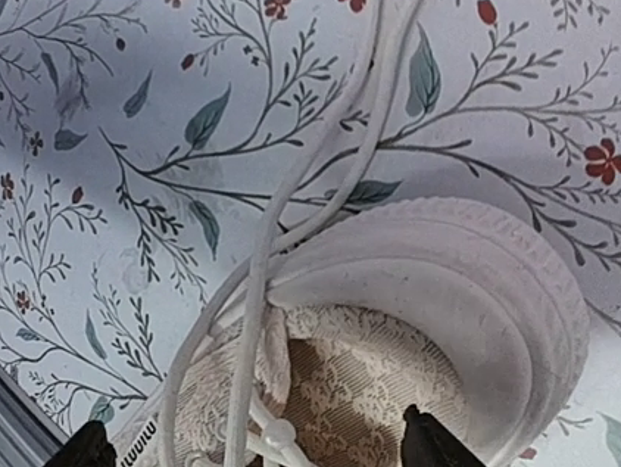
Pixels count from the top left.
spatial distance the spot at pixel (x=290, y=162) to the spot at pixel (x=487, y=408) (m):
0.115
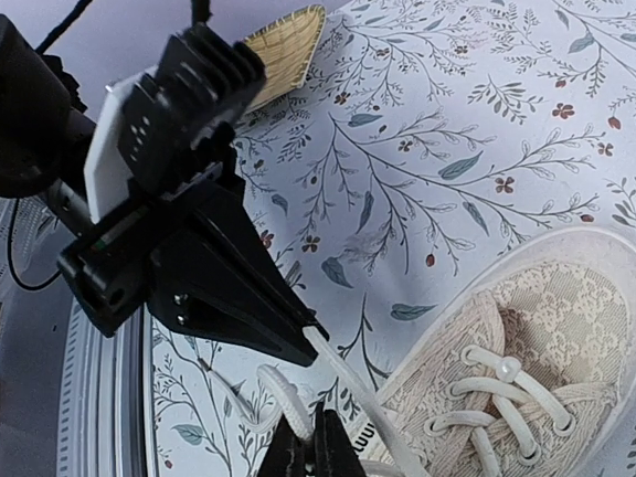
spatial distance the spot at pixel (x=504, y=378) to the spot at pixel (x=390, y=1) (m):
0.475
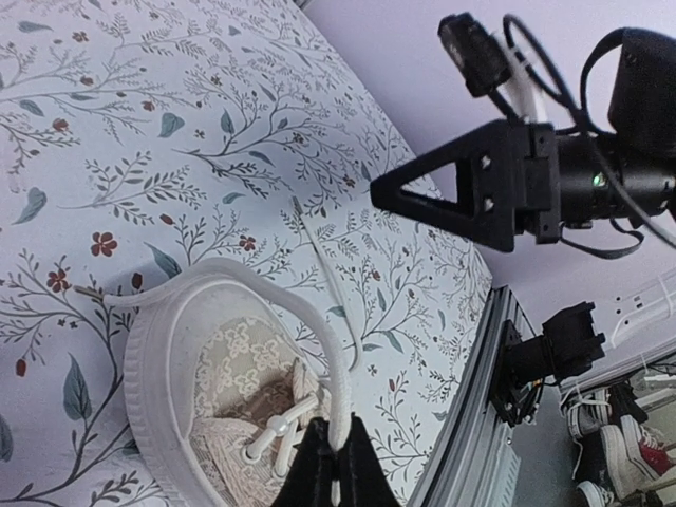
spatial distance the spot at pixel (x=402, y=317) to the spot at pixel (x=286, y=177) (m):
0.175
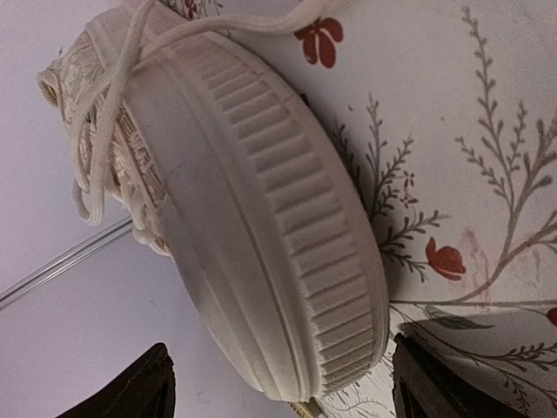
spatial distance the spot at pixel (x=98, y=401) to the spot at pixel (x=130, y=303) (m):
0.673
